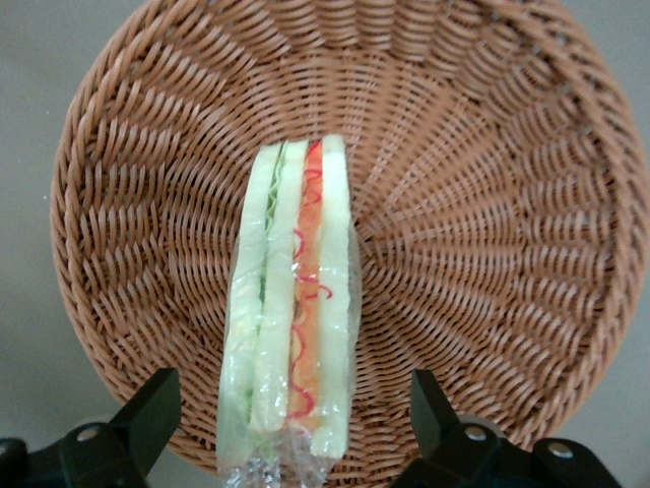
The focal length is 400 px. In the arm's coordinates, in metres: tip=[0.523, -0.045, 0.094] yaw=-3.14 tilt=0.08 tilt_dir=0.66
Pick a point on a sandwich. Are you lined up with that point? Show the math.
Sandwich: at (293, 337)
Where the gripper would land: (298, 375)
Error right in the picture ≈ 0.000 m
Error up in the picture ≈ 0.021 m
Picture right, in the arm's axes = (cos(yaw), sin(yaw)) = (cos(-3.14), sin(-3.14)) = (-1.000, -0.002)
Picture up, in the arm's axes = (-sin(yaw), cos(yaw)) = (0.002, -1.000)
Move = error right × picture right + error up × picture up = 0.000 × (-1.000, -0.002) + 0.021 × (0.002, -1.000) = (0.000, -0.021) m
Goal = tip + move = (0.523, -0.045) + (0.000, -0.021) = (0.523, -0.066) m
Length of the move = √(0.000² + (-0.021)²) = 0.021 m
Lined up (within 0.02 m)? 0.021 ≥ 0.02, so no
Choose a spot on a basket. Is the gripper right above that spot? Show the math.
Basket: at (488, 203)
Where the gripper would land: (298, 375)
Error right in the picture ≈ 0.099 m
Error up in the picture ≈ 0.063 m
Picture right, in the arm's axes = (cos(yaw), sin(yaw)) = (cos(-3.14), sin(-3.14)) = (-1.000, -0.002)
Picture up, in the arm's axes = (-sin(yaw), cos(yaw)) = (0.002, -1.000)
Move = error right × picture right + error up × picture up = 0.099 × (-1.000, -0.002) + 0.063 × (0.002, -1.000) = (-0.099, -0.063) m
Goal = tip + move = (0.523, -0.045) + (-0.099, -0.063) = (0.424, -0.108) m
Length of the move = √((-0.099)² + (-0.063)²) = 0.117 m
Lined up (within 0.02 m)? 0.117 ≥ 0.02, so no
